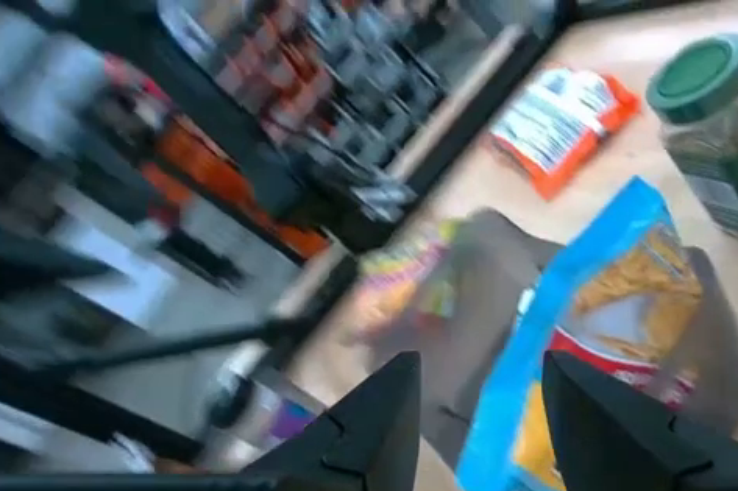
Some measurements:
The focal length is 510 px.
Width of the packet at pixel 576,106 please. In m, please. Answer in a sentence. Side to side, the width of the packet at pixel 576,106 is about 0.106 m.
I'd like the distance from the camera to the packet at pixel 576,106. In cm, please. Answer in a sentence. The estimated depth of the packet at pixel 576,106 from the camera is 44.9 cm.
